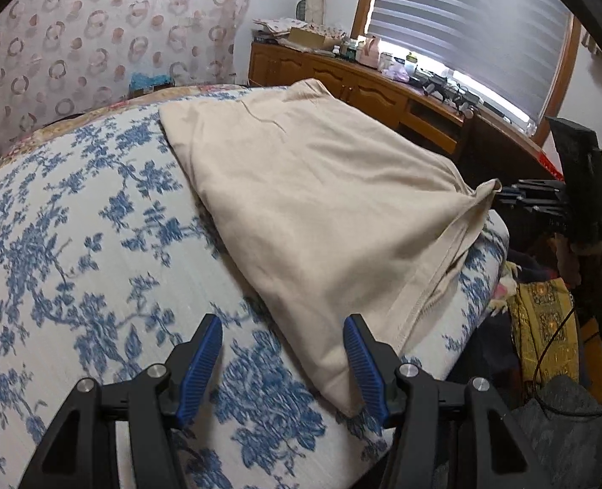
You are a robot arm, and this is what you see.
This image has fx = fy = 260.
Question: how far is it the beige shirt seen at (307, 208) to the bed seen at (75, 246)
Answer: roughly 175 mm

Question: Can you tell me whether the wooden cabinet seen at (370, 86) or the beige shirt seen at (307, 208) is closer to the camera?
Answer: the beige shirt

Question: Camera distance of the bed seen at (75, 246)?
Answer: roughly 140 mm

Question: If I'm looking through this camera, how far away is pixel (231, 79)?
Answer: roughly 1866 mm

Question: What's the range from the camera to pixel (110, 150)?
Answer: roughly 225 mm

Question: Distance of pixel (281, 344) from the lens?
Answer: roughly 131 mm

